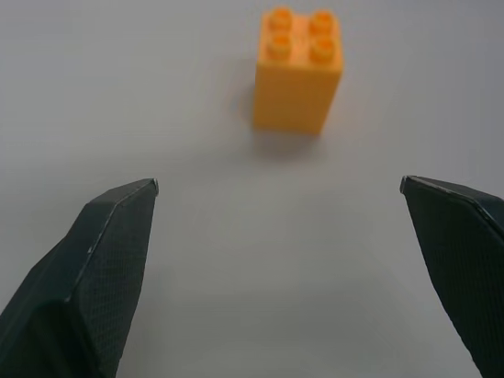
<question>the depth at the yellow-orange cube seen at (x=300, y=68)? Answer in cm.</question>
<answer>Somewhere near 13.4cm.</answer>
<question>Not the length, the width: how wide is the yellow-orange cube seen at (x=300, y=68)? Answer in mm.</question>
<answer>The yellow-orange cube seen at (x=300, y=68): about 31mm.</answer>
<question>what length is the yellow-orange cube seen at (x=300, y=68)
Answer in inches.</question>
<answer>Roughly 1.9in at its longest.</answer>
